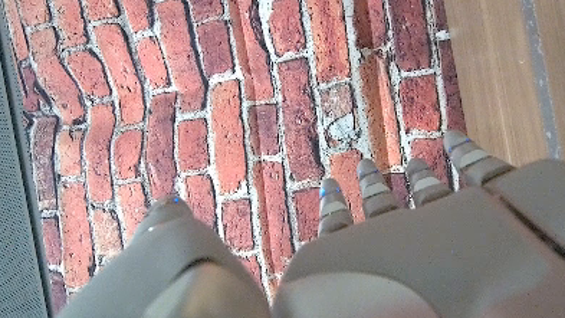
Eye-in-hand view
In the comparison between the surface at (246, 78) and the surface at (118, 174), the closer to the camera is the surface at (246, 78).
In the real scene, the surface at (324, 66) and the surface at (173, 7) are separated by 11.3 inches, point to point.
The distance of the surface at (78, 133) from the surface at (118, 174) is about 5.1 inches.
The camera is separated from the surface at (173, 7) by 23.0 inches.
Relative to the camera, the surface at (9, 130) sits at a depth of 54.0 inches.
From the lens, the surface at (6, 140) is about 53.5 inches away.
